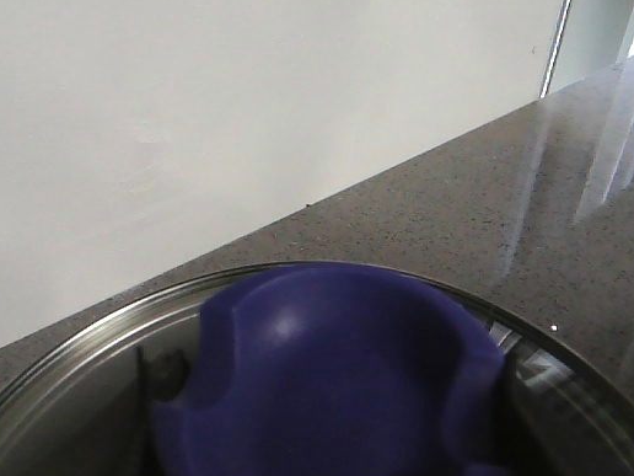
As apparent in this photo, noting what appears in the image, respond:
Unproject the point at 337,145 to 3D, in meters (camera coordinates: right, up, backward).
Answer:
(0.017, 0.076, -0.496)

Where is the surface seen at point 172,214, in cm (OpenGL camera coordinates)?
(-9.7, 1.6, -41.1)

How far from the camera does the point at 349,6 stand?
0.429 m

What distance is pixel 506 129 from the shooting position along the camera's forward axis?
25.23 inches

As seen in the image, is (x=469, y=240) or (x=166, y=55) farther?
(x=469, y=240)

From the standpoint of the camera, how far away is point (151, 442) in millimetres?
106

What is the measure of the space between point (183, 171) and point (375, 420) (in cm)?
31.7

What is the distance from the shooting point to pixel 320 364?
0.375ft

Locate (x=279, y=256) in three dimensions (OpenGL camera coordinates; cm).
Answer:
(-2.8, -1.4, -45.1)

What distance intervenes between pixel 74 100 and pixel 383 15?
9.51 inches

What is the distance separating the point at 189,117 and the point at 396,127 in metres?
0.220

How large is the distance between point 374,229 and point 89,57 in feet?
0.815

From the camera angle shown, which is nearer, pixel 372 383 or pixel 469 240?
pixel 372 383

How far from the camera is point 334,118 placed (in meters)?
0.477

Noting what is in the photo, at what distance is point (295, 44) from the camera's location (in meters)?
0.411

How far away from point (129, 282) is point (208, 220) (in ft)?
0.223

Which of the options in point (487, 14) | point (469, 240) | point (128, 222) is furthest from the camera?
point (487, 14)

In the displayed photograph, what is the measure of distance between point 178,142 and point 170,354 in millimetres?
270

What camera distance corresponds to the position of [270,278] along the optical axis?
4.65 inches

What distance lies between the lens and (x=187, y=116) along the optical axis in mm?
379

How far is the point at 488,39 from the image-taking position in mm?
571

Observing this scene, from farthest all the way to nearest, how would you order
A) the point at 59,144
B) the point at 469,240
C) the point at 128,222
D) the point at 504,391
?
the point at 469,240 > the point at 128,222 > the point at 59,144 > the point at 504,391

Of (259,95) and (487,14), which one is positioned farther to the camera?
(487,14)
